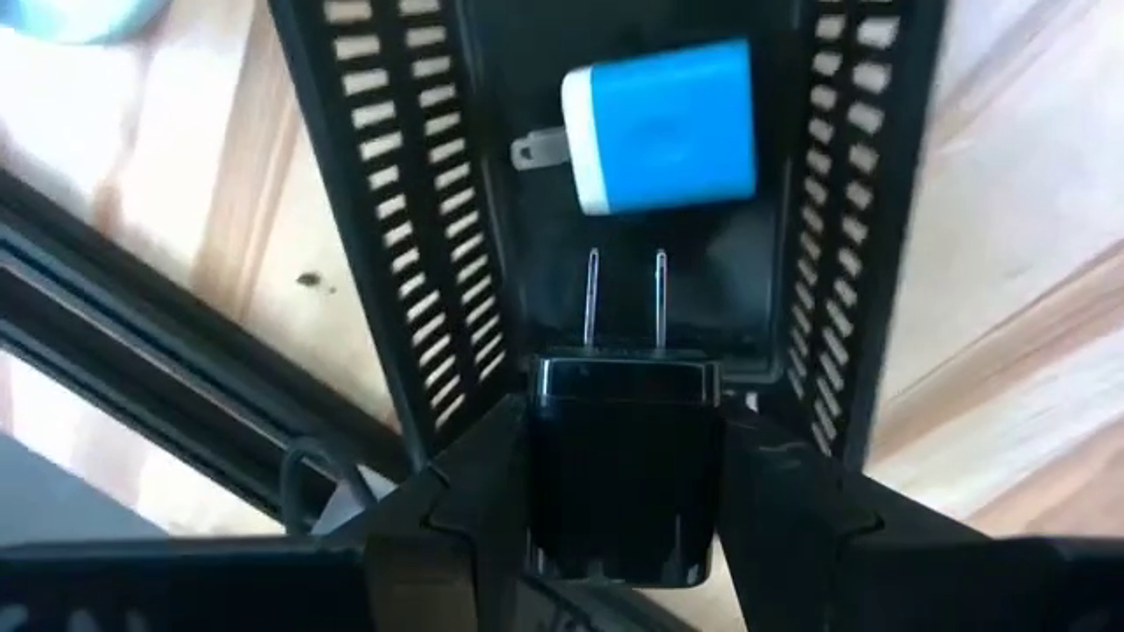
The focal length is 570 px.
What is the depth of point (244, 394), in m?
0.21
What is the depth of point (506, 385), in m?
0.18
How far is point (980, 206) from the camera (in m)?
0.14
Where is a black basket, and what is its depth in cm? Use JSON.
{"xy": [427, 76], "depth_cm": 14.1}
